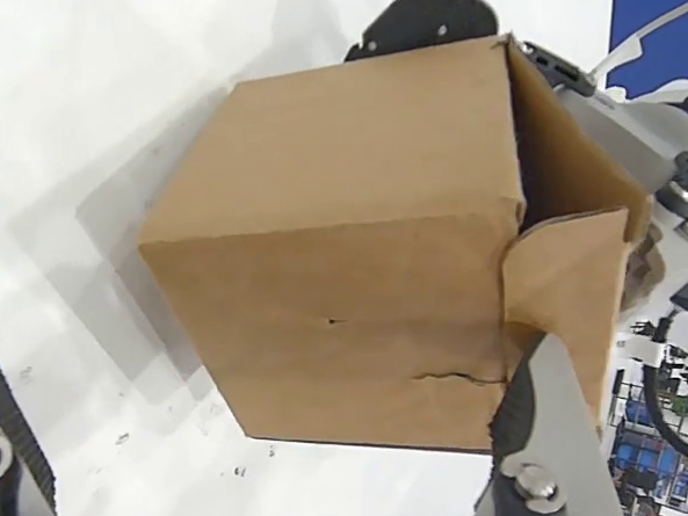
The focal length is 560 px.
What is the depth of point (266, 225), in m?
0.118
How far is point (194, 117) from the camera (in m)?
0.168
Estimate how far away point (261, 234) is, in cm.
11.7
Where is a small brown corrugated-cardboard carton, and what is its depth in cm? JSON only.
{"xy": [361, 244], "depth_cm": 11.4}
